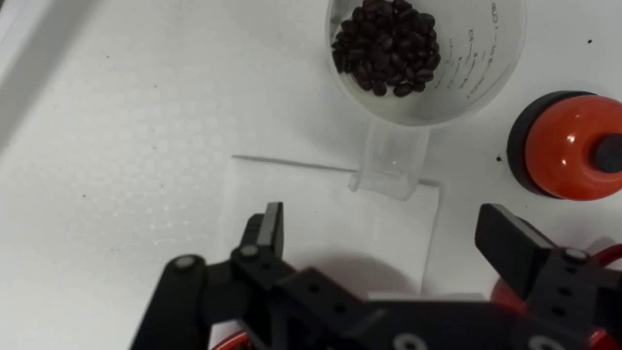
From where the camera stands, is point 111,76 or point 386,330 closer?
point 386,330

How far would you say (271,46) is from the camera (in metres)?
0.231

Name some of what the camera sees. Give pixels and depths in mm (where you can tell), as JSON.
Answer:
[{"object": "black knob", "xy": [608, 153], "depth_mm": 200}, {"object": "flat white cloth", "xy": [320, 214], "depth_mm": 250}, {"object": "clear plastic measuring cup", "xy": [466, 73]}, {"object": "stubby translucent handle", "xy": [393, 160], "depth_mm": 241}]

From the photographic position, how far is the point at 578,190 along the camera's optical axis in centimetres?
21.5

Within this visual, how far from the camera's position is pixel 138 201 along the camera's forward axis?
249 mm

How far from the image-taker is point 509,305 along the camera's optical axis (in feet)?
0.804

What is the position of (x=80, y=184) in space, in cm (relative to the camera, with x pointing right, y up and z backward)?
(-15.9, -0.7, -24.6)

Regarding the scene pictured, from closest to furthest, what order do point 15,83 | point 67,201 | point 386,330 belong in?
point 386,330 → point 15,83 → point 67,201

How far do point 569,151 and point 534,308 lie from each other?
0.165 meters

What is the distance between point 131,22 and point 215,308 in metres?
0.199

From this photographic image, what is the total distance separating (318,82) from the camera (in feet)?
0.772

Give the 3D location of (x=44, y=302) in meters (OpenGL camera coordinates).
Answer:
(-0.196, -0.094, -0.263)

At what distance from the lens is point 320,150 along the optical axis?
243 mm

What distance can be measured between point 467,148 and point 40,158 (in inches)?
11.45

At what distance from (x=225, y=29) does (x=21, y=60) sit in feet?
0.403

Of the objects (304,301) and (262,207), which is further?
(262,207)

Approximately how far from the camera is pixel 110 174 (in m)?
0.245

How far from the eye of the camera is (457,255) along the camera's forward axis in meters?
0.258
